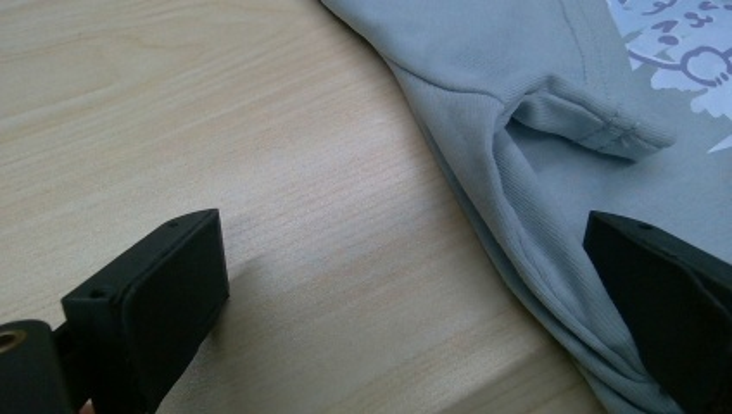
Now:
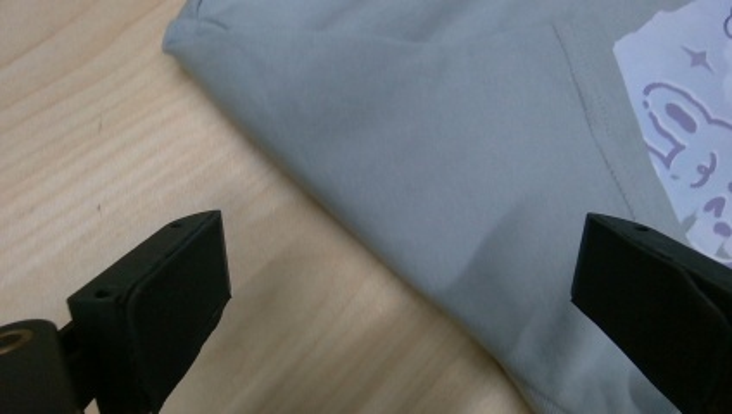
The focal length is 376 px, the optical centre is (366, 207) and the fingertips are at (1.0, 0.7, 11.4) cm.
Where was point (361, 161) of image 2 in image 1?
out of view
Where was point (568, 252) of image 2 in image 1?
[500, 7]
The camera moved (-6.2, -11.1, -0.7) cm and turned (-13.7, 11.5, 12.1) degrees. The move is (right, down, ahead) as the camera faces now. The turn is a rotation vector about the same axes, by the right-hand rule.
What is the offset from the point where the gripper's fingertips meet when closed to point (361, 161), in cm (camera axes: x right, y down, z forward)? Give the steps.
Match in image 1: out of view, so can't triangulate
Depth ≈ 12.9 cm
Right of the camera = (x − centre x) × depth / focal length = (361 − 366) × 12.9 / 376 = -0.2 cm
Down from the camera = (y − centre y) × depth / focal length = (161 − 207) × 12.9 / 376 = -1.6 cm
From the fingertips = (right, down, depth) − fingertips = (-0.2, -1.6, 12.9) − (1.0, 0.7, 11.4) = (-1.2, -2.3, 1.5) cm
Would the fingertips close on that exact spot? no
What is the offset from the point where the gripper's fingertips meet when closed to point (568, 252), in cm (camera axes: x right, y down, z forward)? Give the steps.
Match in image 1: (500, 7)
Lens distortion: small
Without the rotation = (500, 7) rotated by (13.7, -11.5, -12.1) degrees = (376, -136)
Parallax in y = -136 − 252 = -388 px
Pixels from centre = -136 − 207 = -343 px
Depth = (focal length × move down − pixels from centre × move ahead) / parallax = (376 × (-11.1) − (-343) × (-0.7)) / (-388) = (-4173.6 − 240.1) / (-388) = -4413.7 / (-388) = 11.4 cm
Right of the camera = (x − centre x) × depth / focal length = (568 − 366) × 11.4 / 376 = 6.1 cm
Down from the camera = (y − centre y) × depth / focal length = (252 − 207) × 11.4 / 376 = 1.4 cm
From the fingertips = (right, down, depth) − fingertips = (6.1, 1.4, 11.4) − (1.0, 0.7, 11.4) = (5.1, 0.7, 0.0) cm
Would the fingertips close on that exact spot? no
